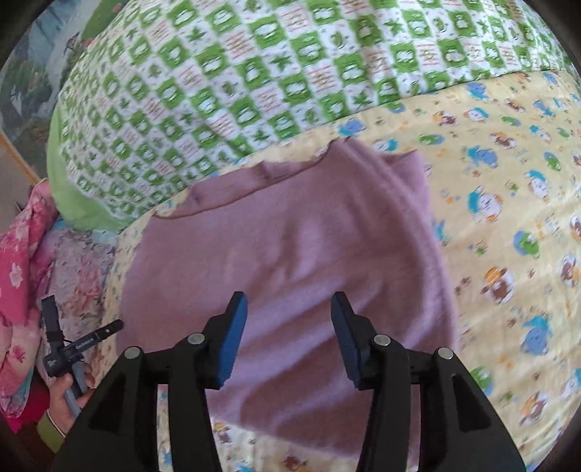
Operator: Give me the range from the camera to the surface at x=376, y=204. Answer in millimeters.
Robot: 178 mm.
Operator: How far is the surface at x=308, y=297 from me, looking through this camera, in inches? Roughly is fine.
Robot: 7 in.
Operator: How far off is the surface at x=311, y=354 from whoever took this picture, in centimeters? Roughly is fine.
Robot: 16 cm.
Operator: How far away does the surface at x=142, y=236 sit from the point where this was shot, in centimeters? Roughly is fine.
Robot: 38 cm.
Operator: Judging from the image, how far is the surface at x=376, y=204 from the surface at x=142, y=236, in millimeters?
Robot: 417 mm.
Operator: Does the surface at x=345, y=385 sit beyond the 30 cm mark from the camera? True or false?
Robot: False.
